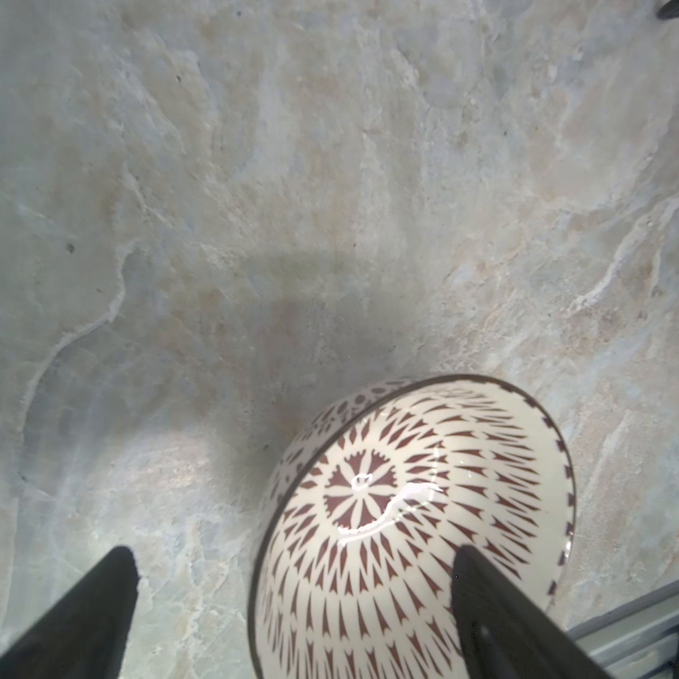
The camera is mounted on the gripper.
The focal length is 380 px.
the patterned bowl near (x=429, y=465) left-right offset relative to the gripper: 6 cm to the right
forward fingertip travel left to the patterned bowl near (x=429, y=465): 6 cm
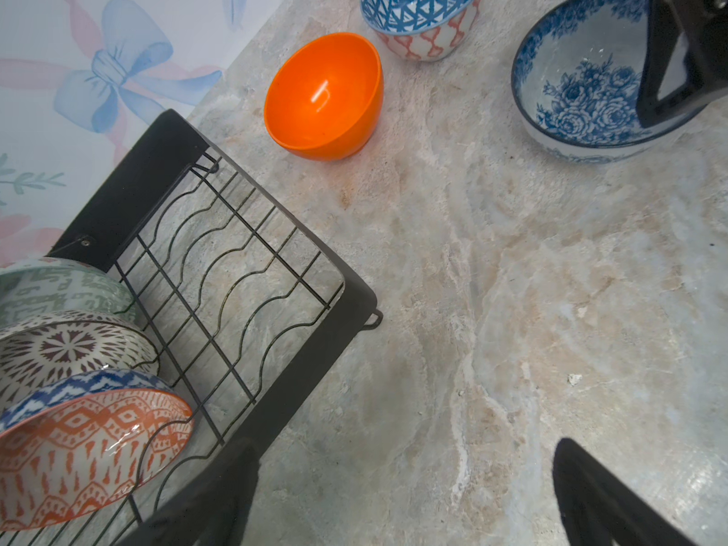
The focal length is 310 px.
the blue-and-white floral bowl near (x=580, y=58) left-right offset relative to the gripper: 14 cm to the right
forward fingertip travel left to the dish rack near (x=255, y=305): 19 cm
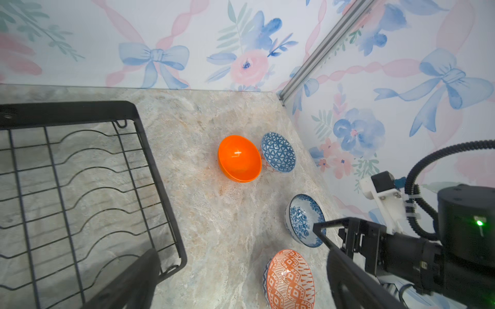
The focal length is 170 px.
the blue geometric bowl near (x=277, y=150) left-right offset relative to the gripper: 11 cm to the right
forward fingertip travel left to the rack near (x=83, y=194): 17 cm
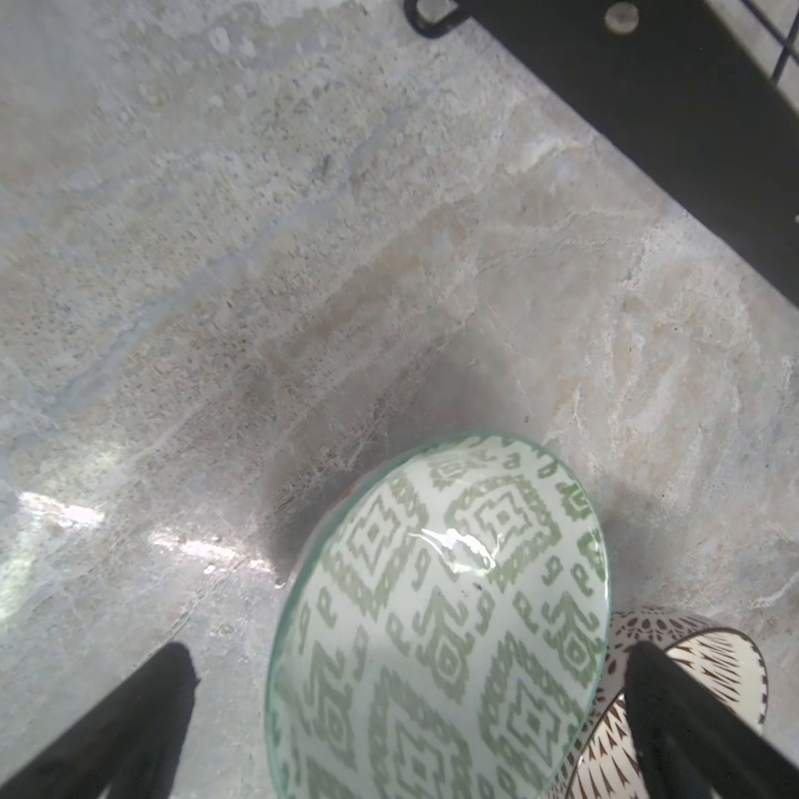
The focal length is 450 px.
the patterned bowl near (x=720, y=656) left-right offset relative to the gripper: 14 cm to the right
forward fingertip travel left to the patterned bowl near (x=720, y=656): 7 cm
